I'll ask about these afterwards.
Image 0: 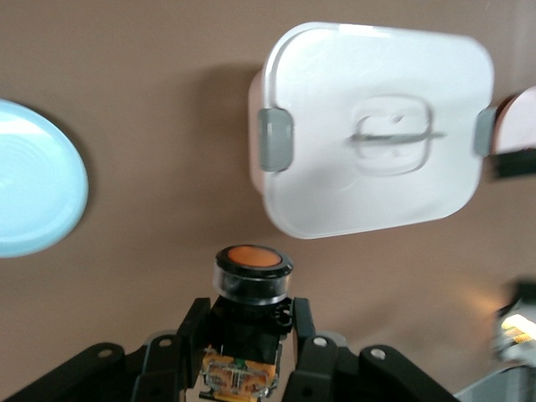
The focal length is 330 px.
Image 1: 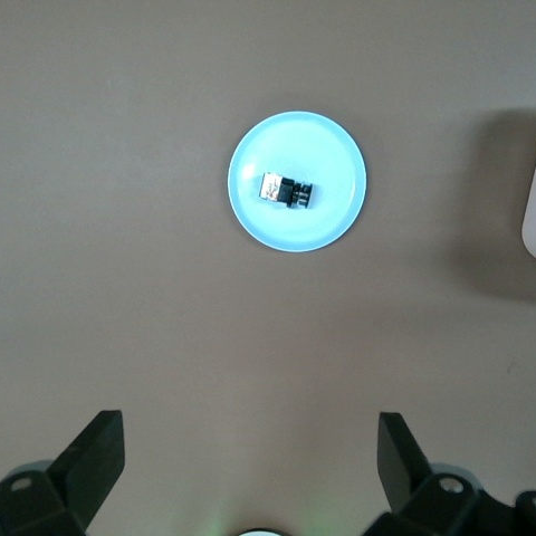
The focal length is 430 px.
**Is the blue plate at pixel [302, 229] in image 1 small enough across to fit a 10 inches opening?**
yes

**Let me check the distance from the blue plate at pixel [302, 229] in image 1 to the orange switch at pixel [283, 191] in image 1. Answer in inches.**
It comes to 2.5 inches.

